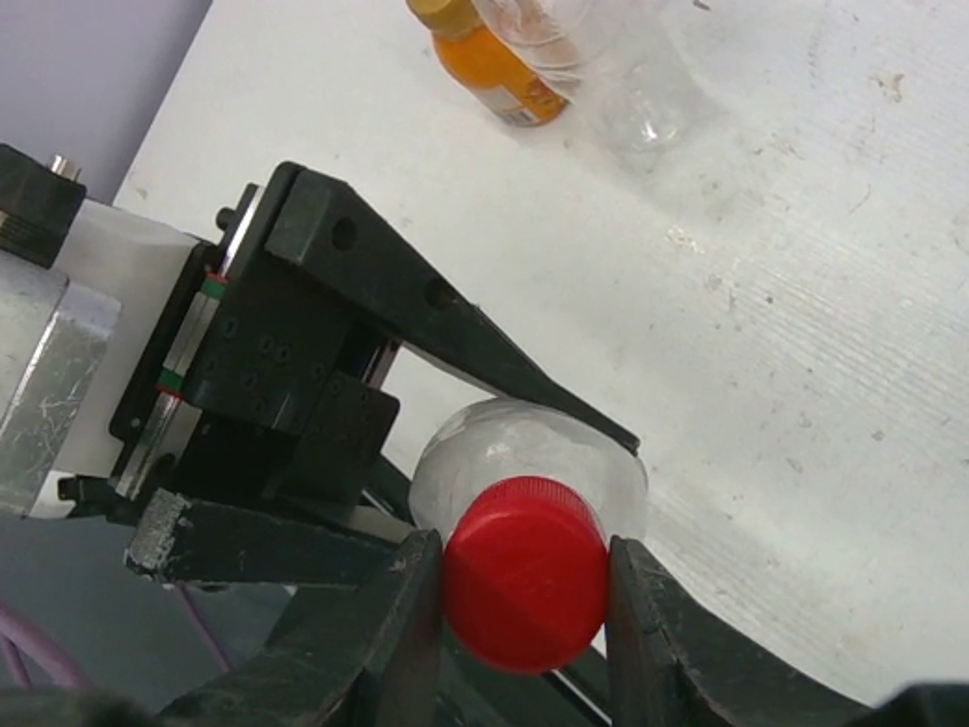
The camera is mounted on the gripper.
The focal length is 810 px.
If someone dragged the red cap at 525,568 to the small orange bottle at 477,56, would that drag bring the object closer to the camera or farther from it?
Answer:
farther
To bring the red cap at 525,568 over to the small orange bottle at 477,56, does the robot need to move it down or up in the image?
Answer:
up
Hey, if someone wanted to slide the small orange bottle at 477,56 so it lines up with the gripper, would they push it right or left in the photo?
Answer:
right
